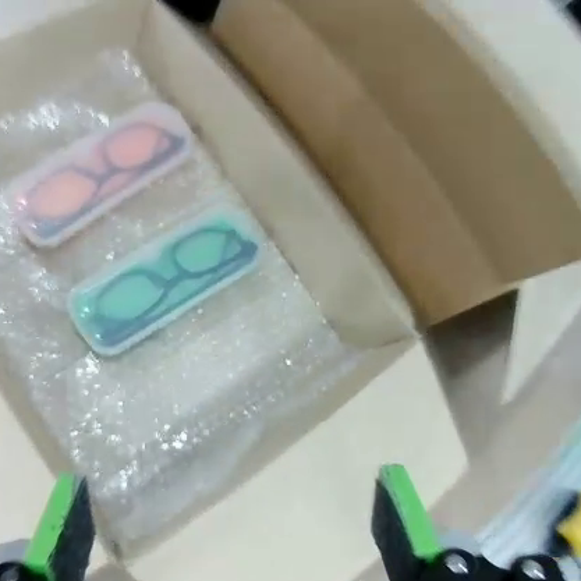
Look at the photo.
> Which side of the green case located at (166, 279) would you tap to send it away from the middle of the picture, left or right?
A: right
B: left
A
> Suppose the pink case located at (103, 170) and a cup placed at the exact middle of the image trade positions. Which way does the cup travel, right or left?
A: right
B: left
B
